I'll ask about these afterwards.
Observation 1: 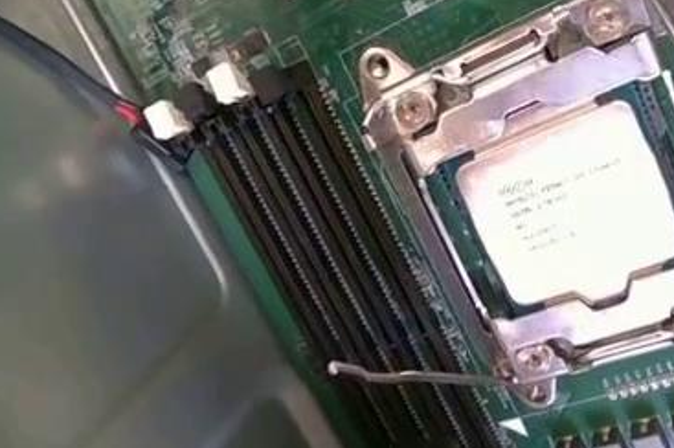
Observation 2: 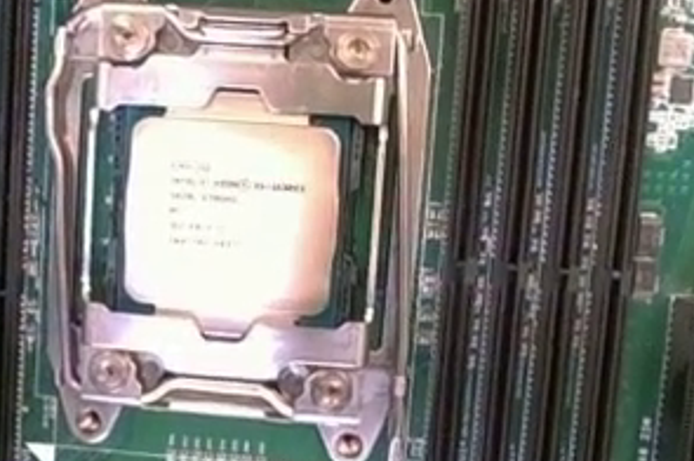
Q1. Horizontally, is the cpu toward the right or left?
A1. left

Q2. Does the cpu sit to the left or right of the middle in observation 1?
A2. right

